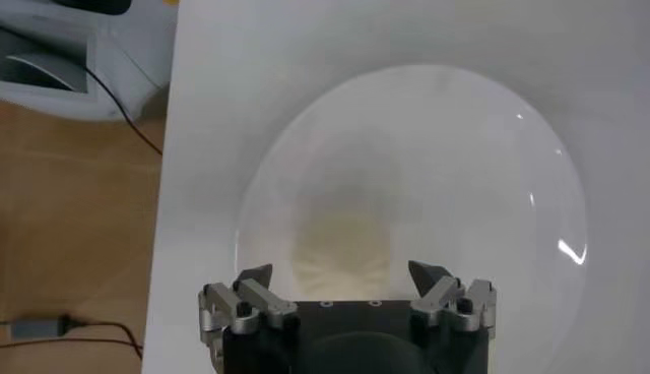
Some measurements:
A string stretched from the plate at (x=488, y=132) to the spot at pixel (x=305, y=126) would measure 0.16m.
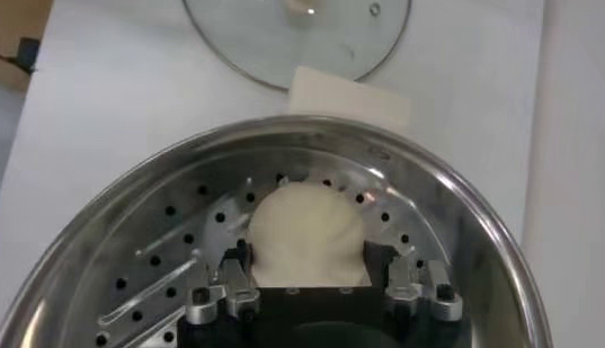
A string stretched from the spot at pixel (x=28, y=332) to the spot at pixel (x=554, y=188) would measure 0.54m.
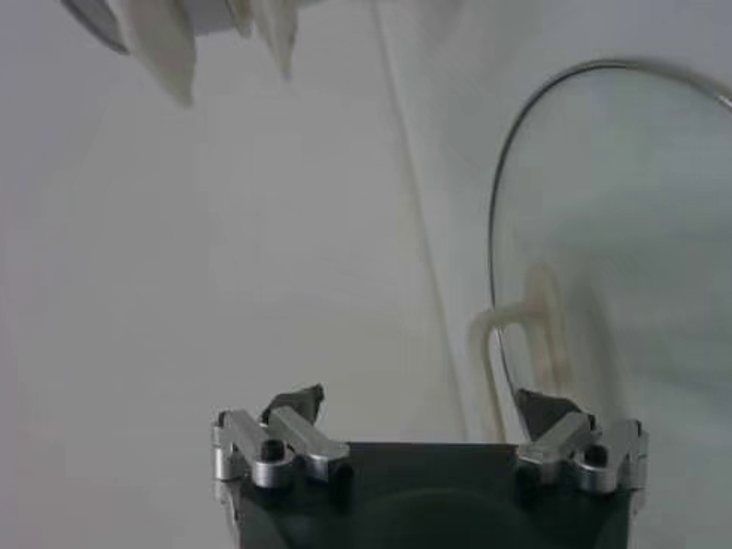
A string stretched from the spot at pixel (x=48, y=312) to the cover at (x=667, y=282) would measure 0.61m.
